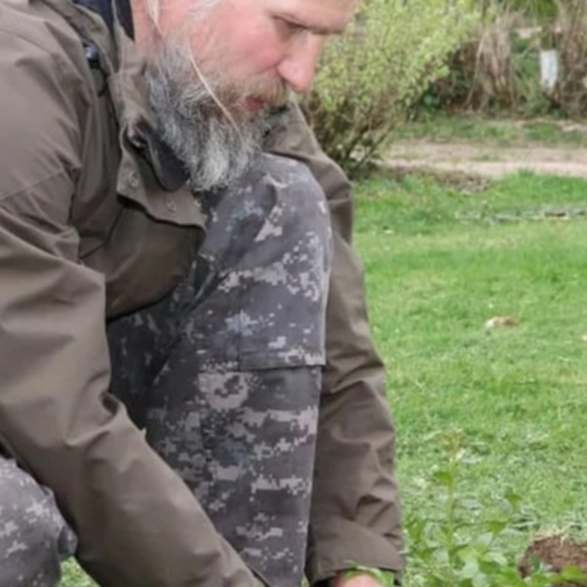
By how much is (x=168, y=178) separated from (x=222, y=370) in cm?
35

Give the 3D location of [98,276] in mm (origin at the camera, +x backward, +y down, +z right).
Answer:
(-2732, -24, -282)

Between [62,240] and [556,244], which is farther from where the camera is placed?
[556,244]

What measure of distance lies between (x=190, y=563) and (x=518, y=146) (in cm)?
1449

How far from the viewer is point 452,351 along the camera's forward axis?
6.74 meters

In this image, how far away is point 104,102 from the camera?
114 inches

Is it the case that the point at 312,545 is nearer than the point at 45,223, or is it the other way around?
the point at 45,223

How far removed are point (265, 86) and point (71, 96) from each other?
1.02ft

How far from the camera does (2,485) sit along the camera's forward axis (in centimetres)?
267

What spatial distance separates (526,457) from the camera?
198 inches

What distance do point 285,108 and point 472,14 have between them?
1409 centimetres

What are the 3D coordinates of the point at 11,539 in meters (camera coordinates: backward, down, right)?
(-2.66, 0.35, -0.40)

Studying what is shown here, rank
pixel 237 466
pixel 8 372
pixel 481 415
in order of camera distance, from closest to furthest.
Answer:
pixel 8 372 < pixel 237 466 < pixel 481 415

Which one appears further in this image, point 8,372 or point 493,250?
point 493,250

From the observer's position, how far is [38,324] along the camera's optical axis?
2.64 m

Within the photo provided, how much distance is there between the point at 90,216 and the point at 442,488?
1986 millimetres

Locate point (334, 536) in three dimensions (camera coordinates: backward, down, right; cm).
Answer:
(-326, 43, 7)

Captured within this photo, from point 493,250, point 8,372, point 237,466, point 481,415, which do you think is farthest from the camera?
point 493,250

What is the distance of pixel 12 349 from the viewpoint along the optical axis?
262 centimetres

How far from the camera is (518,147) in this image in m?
16.8

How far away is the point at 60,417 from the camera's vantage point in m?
2.63

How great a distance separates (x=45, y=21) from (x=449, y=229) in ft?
27.8

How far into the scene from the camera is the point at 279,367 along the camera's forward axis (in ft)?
10.2
